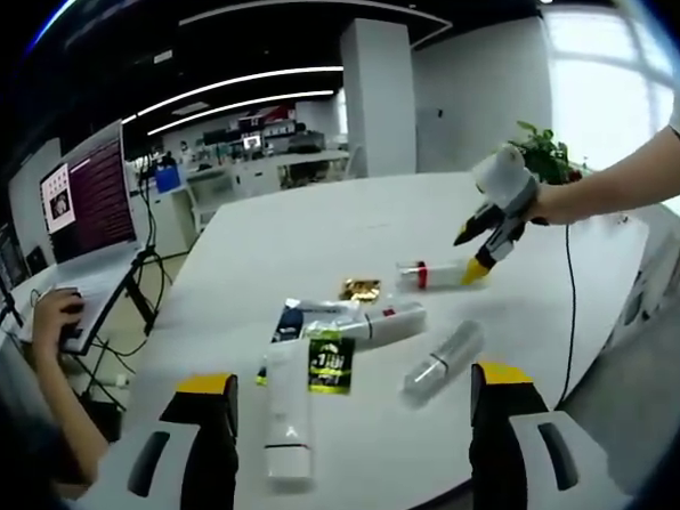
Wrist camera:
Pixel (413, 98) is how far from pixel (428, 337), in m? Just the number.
3.18

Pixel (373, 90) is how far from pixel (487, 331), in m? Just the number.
2.95

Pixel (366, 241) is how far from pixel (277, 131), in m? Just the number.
4.87

